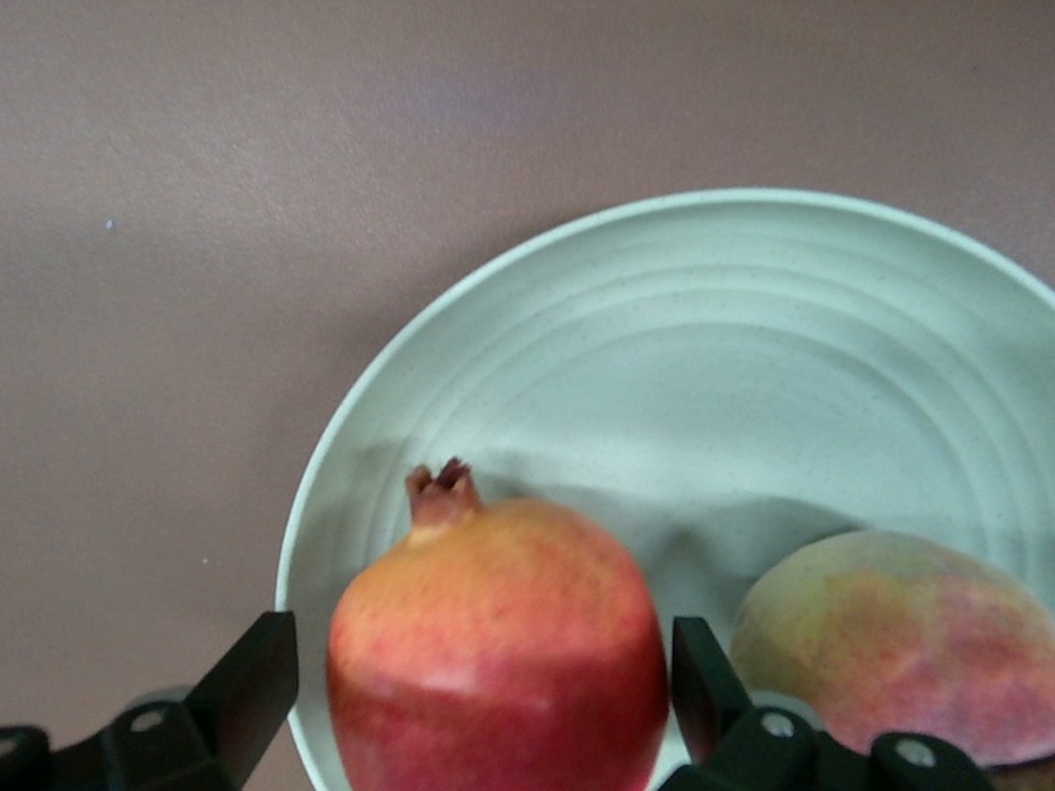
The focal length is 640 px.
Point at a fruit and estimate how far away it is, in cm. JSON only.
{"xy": [495, 651], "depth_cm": 12.0}
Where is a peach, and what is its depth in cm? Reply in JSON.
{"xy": [890, 643], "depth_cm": 12.1}
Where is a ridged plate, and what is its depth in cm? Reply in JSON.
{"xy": [742, 365], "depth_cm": 16.7}
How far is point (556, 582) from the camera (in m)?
0.13
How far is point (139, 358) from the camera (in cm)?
17.7
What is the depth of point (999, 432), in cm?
16.4
